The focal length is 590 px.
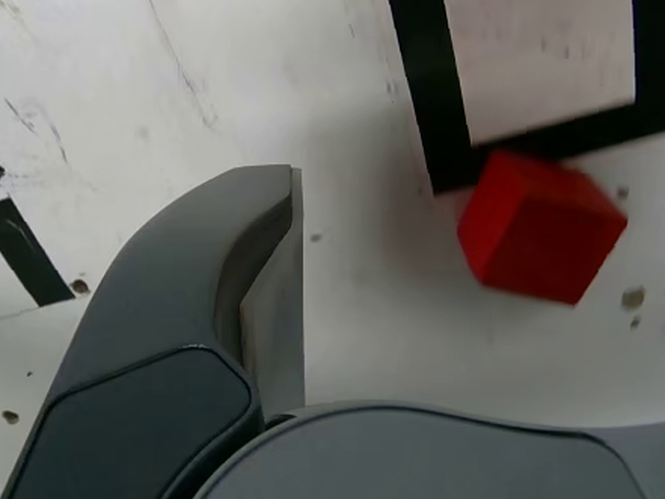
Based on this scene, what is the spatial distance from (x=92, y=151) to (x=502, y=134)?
6.30 inches

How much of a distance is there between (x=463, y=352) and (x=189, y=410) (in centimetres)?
23.6

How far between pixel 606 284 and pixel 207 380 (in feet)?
0.788

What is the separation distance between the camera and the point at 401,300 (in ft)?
0.889

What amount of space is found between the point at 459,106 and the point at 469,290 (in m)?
0.086

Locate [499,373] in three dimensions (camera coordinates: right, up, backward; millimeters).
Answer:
(81, -61, -297)

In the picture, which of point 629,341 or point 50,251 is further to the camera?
point 629,341

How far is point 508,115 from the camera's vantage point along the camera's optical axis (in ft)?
0.742

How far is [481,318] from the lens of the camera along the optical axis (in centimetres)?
27.8

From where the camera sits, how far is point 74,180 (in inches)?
9.16

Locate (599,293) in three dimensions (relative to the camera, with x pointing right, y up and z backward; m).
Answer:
(0.118, -0.019, -0.272)

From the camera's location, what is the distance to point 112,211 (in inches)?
9.49

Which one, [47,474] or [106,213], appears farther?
[106,213]

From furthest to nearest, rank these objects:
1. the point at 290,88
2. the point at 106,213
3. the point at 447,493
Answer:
the point at 106,213
the point at 290,88
the point at 447,493

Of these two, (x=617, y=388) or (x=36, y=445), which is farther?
(x=617, y=388)

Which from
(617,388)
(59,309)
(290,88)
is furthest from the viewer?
(617,388)

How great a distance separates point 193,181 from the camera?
0.772 feet

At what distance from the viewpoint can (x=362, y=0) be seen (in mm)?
202

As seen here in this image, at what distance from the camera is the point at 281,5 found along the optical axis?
20.2cm

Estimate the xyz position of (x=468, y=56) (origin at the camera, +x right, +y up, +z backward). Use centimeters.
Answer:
(4.8, 6.9, -21.4)

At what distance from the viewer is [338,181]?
238mm

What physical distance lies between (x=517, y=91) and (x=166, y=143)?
0.134 m

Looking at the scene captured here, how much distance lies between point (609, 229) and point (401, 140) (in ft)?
0.260
